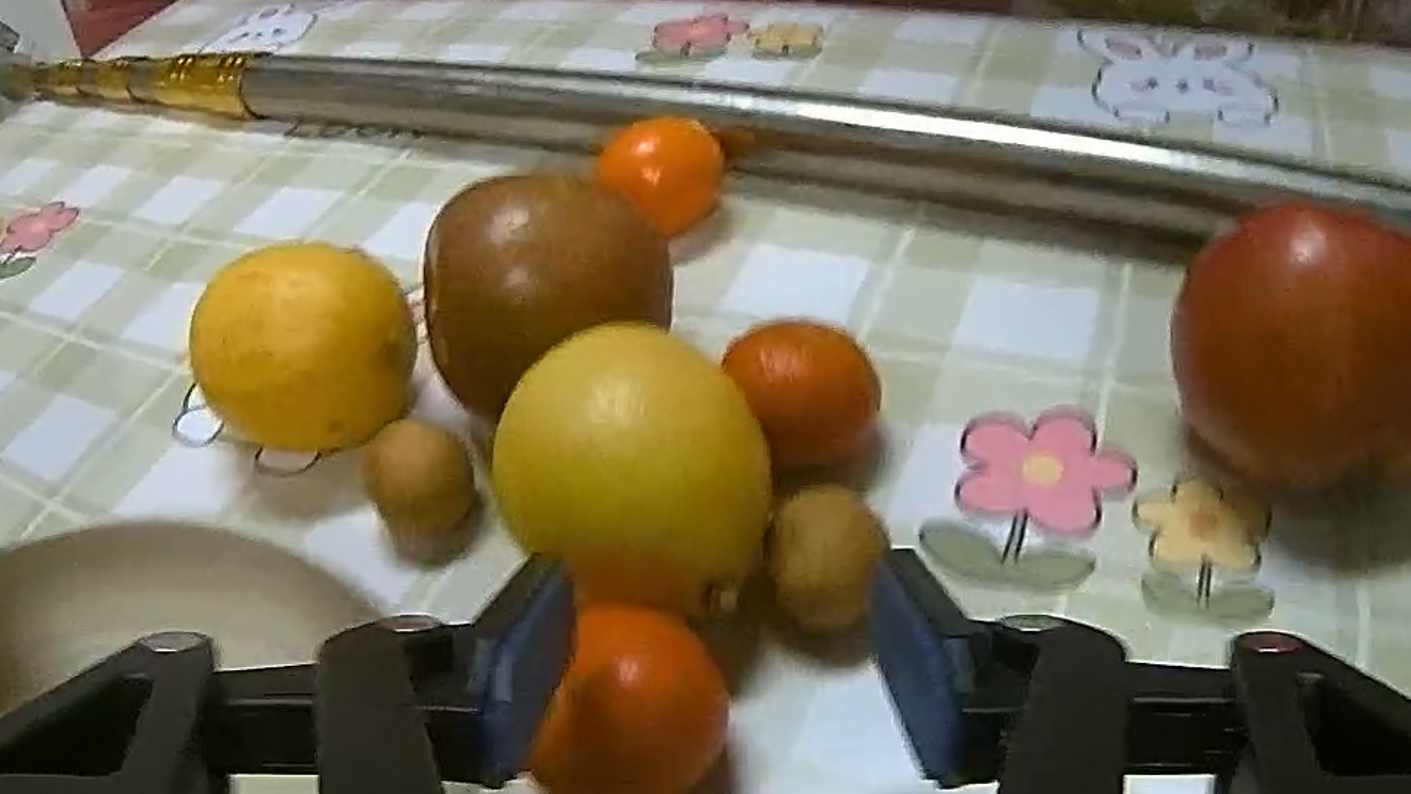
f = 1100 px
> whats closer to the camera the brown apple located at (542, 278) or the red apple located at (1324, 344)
the red apple
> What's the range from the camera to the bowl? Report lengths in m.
roughly 0.225 metres
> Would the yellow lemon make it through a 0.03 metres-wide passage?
no
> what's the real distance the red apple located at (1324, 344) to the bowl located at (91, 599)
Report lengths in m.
roughly 0.281 metres
